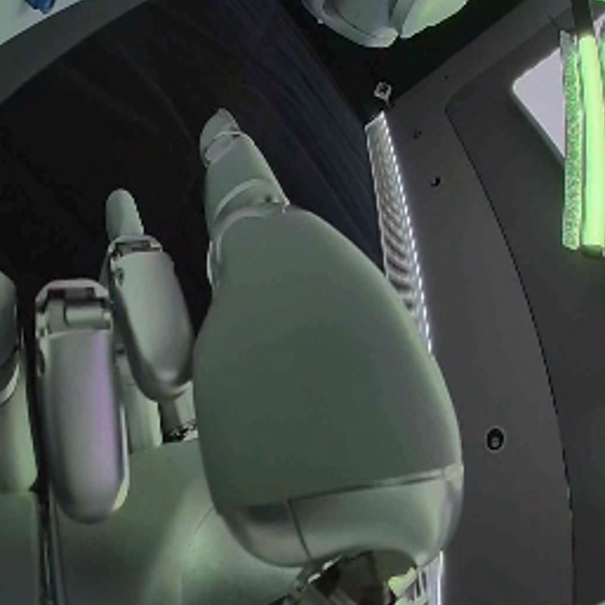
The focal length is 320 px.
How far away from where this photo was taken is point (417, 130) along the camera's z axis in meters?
2.601

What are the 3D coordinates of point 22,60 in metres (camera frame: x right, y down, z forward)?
(-0.276, -0.200, 0.194)

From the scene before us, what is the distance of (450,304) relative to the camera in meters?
1.695

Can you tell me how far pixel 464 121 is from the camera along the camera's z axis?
2263mm

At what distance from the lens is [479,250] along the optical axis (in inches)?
68.15

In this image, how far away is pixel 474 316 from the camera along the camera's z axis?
1582 mm

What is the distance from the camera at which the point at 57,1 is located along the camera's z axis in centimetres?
17.5

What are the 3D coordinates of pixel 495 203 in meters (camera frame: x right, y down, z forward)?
(1.202, -0.432, 1.779)

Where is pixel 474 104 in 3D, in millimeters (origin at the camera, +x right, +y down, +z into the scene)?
(1472, -1196, 2266)

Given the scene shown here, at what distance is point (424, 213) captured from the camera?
2131 mm

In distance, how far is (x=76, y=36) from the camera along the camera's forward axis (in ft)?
0.904

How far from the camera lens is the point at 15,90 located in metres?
0.212
